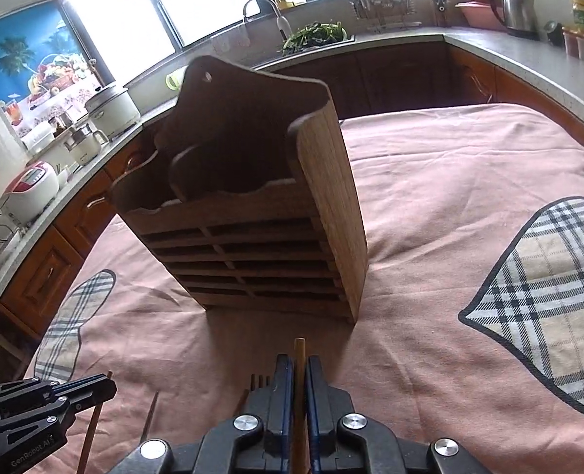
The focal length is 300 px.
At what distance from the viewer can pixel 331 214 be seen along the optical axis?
6.04 inches

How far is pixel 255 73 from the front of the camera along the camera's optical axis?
0.522 ft

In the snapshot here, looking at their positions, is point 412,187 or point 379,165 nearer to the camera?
point 412,187

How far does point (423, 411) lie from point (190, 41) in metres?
2.24

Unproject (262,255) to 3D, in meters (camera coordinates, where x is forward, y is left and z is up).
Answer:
(0.175, 0.017, -0.011)

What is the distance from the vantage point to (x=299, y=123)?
0.401ft

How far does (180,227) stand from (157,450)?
140 mm

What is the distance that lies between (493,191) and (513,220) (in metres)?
0.04

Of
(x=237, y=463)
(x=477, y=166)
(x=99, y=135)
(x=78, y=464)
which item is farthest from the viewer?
(x=99, y=135)

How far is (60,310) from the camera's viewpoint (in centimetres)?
36.5

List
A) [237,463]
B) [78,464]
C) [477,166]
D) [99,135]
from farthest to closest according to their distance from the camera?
[99,135], [477,166], [78,464], [237,463]

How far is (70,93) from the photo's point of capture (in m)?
1.51

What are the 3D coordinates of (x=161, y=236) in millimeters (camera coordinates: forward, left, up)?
(193, 89, 3)

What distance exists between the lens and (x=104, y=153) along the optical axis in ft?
3.80

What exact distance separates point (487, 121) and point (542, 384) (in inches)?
14.27

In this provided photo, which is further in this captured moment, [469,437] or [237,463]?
[469,437]

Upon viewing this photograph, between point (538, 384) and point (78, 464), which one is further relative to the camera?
point (78, 464)

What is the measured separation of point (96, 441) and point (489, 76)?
1.01 metres

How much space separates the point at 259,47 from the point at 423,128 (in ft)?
4.85

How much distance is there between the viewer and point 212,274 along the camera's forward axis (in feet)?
0.69

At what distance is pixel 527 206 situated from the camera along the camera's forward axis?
0.695ft

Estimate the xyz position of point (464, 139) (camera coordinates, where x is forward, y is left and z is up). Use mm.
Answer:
(323, -214, 133)

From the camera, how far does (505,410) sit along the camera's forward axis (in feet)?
0.38
